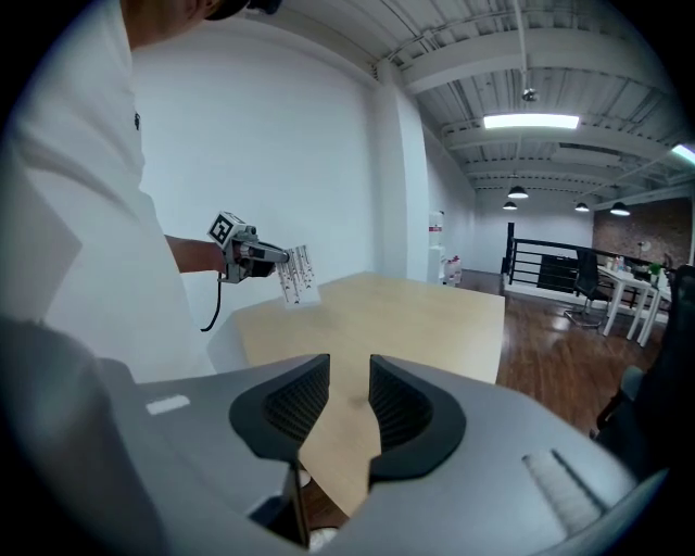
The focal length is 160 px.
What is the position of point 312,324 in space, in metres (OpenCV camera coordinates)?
(-0.140, 0.180, 0.586)

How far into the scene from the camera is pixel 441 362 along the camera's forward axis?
354 mm

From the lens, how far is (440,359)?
0.361m

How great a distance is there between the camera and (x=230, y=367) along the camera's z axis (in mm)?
736

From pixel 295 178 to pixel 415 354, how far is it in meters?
1.043

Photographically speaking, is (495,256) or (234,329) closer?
(234,329)

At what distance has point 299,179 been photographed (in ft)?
2.899

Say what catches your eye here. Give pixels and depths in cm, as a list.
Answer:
- card (295,273): 34.9 cm

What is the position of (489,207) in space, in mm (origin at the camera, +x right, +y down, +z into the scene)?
(4266, -2074, 3940)

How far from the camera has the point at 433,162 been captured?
224.4cm

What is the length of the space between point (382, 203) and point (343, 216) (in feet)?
1.511

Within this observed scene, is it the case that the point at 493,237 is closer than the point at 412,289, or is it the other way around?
the point at 412,289

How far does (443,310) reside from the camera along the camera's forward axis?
0.601 meters

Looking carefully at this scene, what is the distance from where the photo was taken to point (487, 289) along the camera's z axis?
2.664 metres

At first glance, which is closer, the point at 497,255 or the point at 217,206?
the point at 217,206

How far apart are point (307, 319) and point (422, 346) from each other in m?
0.423

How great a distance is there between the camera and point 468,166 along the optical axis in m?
3.448

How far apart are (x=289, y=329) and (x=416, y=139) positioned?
6.191 ft
